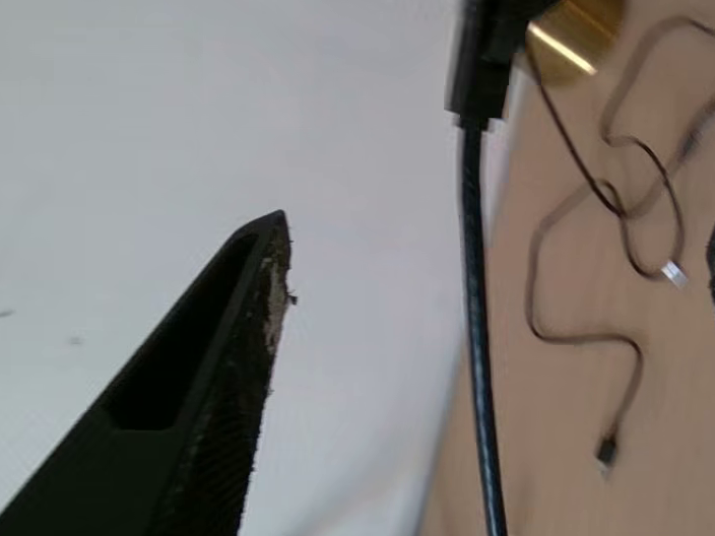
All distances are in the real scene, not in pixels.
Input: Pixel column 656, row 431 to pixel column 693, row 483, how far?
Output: I'd say 0.043 m.
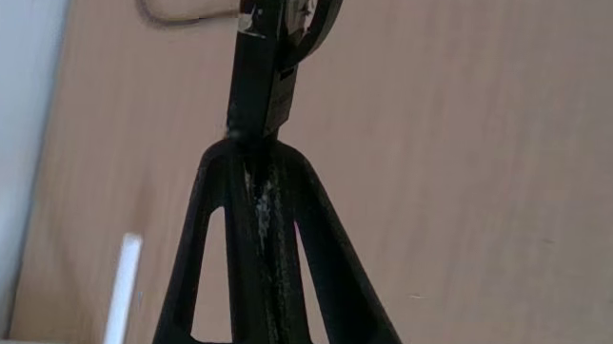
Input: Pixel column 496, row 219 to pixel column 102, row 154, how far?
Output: I'd say 0.298 m.
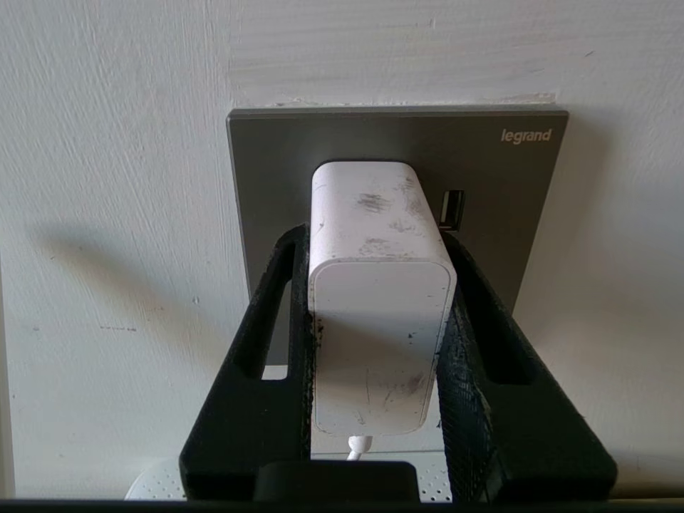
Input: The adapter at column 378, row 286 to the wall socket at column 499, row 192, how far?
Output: I'd say 0.056 m.
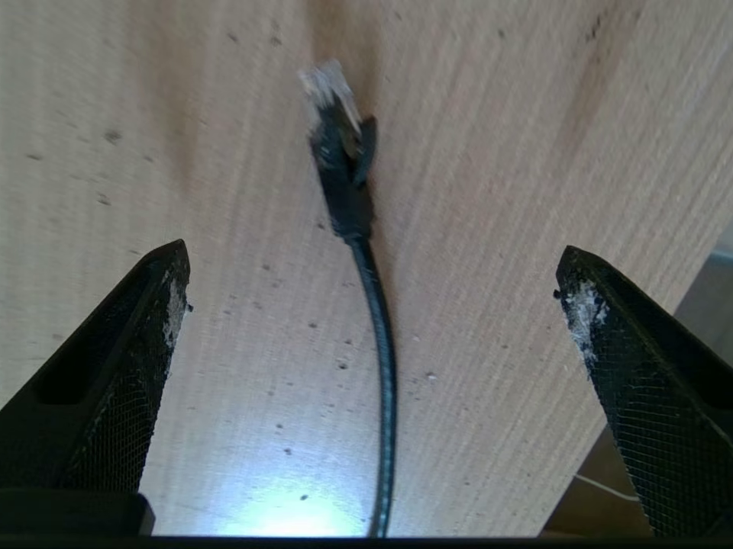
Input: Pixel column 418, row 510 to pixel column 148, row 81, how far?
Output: I'd say 0.164 m.
